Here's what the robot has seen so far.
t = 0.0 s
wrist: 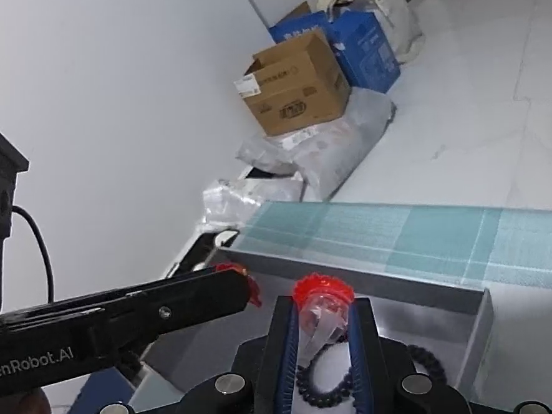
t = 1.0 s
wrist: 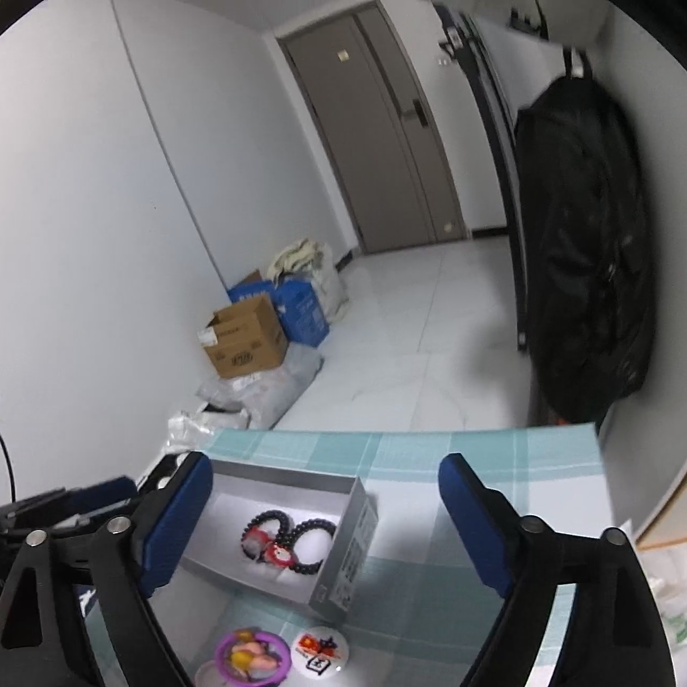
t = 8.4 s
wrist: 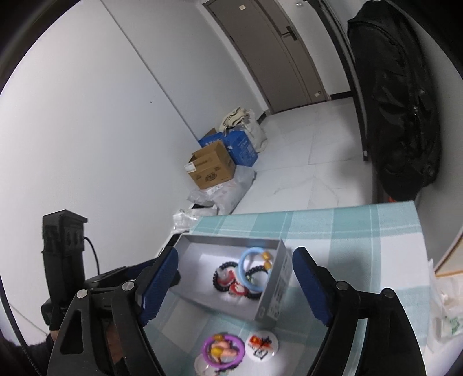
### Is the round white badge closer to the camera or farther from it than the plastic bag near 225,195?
Closer.

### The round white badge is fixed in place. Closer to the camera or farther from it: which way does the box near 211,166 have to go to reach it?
Closer.

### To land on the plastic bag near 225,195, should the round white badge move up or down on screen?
Up.

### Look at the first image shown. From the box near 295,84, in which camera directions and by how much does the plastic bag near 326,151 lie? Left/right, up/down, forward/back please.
0.086 m to the right; 0.191 m down; 0.004 m back.

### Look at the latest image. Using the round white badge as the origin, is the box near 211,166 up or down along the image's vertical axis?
Up.

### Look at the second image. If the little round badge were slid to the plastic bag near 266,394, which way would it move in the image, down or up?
Up.

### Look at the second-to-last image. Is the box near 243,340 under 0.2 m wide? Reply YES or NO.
NO.

